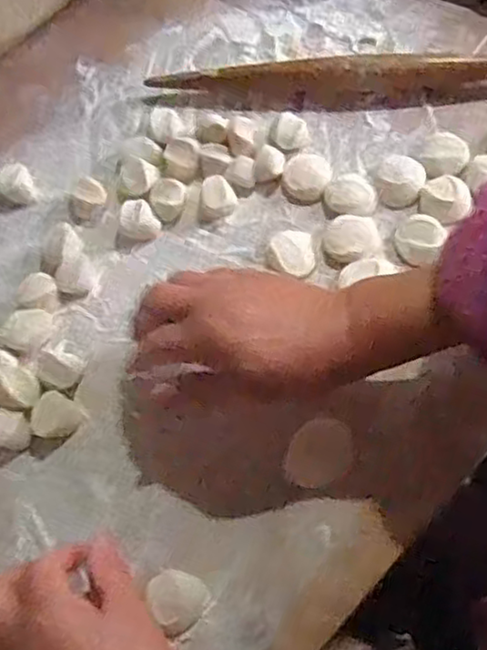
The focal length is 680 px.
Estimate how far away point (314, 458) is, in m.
0.425
